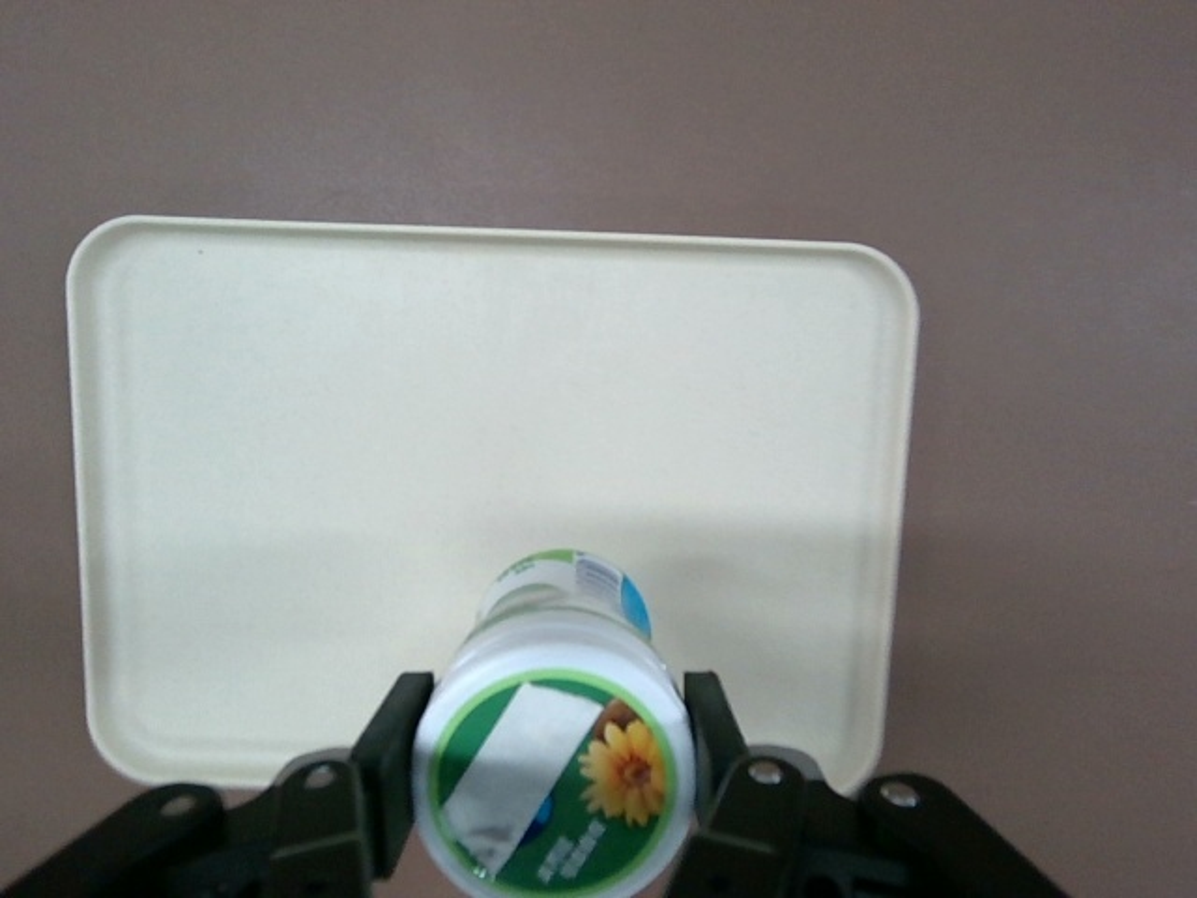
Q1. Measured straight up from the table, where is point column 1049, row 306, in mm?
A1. 0

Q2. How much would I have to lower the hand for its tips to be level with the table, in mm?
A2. 194

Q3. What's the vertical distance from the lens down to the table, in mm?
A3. 342

